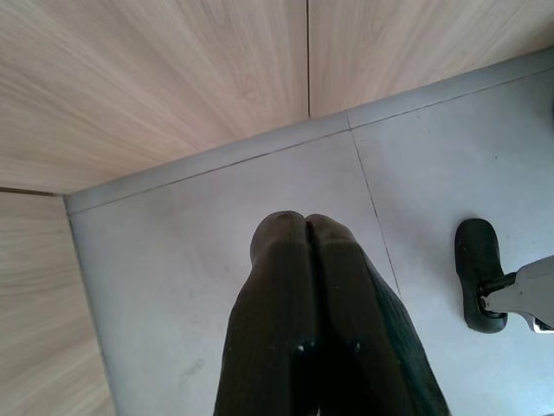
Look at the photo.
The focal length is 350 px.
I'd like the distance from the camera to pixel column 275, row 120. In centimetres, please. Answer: 59.0
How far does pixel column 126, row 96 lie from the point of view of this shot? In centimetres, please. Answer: 36.6
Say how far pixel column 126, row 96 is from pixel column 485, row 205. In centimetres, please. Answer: 60.8
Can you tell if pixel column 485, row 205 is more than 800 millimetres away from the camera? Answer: no
